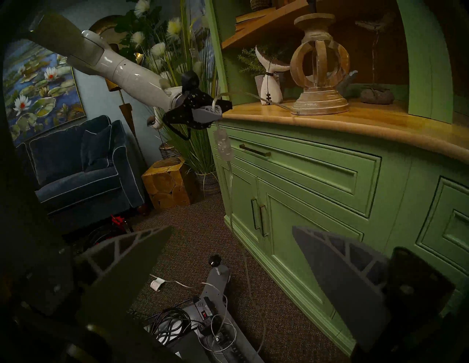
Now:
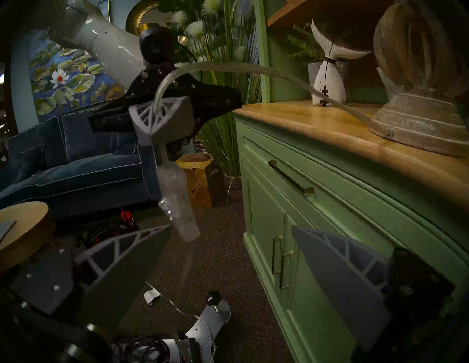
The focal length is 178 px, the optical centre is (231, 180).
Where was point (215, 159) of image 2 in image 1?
[186, 160]
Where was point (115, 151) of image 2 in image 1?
[88, 168]
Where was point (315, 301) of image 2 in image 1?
[288, 228]
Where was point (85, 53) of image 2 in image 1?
[45, 77]
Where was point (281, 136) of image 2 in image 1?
[245, 126]
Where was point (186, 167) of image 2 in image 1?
[162, 172]
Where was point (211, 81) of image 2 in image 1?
hidden
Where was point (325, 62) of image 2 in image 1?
[266, 75]
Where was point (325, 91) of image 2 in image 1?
[268, 94]
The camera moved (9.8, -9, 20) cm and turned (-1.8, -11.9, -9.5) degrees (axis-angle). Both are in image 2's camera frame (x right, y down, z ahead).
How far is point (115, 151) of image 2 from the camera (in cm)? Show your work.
Same point in image 1: (88, 168)
Lens distortion: too large to triangulate
Estimated depth ≈ 146.2 cm
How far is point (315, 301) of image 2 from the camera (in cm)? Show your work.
Same point in image 1: (288, 228)
Lens distortion: too large to triangulate
Estimated depth ≈ 37.8 cm
